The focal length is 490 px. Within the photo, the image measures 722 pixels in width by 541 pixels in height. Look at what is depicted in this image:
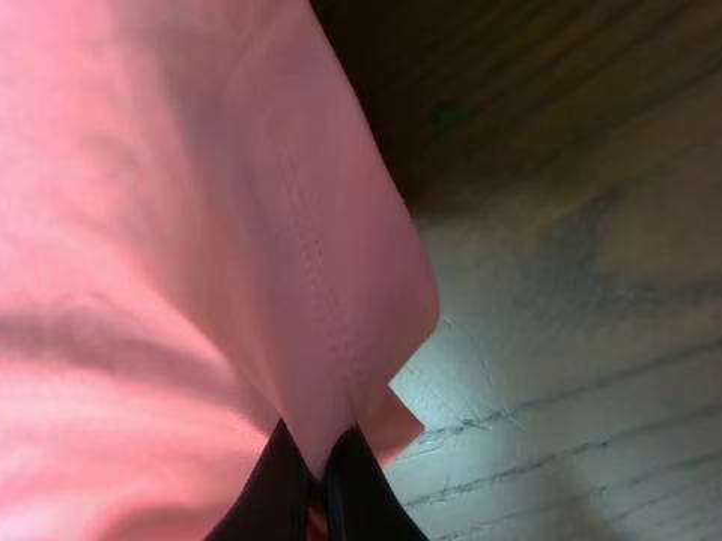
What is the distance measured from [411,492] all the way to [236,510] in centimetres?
13.4

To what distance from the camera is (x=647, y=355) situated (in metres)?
0.157

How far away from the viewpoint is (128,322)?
0.171 meters

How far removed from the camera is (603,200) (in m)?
0.147

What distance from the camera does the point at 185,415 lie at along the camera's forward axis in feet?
0.577

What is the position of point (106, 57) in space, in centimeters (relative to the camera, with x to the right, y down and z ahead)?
(-8.3, -6.9, 15.1)

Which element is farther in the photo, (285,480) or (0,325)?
(0,325)

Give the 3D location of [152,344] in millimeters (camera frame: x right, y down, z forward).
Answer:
(-76, 27, 171)

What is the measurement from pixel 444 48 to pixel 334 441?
0.114 meters

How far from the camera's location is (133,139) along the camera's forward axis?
158 millimetres

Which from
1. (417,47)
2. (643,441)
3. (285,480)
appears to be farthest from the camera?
(643,441)

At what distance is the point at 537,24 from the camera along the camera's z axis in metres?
0.137

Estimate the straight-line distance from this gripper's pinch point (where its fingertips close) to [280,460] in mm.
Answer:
25

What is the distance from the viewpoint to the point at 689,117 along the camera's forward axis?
13.9 cm

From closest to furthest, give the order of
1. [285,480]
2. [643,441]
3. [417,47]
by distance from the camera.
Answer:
[285,480]
[417,47]
[643,441]

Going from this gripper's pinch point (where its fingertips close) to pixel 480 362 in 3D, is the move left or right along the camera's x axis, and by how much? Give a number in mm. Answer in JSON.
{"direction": "right", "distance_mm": 47}

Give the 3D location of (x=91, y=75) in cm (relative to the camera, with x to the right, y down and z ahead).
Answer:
(-9.0, -6.5, 15.3)

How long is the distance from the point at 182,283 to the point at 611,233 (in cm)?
13.7

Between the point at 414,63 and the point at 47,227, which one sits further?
the point at 47,227

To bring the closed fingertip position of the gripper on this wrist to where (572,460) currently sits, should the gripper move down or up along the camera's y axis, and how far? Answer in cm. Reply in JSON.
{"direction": "down", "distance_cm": 2.9}

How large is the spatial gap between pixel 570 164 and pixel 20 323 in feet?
0.654

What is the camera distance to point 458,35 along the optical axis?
0.140 meters

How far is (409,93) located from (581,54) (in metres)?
0.047

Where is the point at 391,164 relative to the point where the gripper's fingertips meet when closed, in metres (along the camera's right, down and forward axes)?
(0.018, -0.067, 0.056)

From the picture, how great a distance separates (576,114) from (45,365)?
202 millimetres

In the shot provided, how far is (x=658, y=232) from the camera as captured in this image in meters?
0.148

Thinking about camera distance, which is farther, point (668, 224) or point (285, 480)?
point (668, 224)
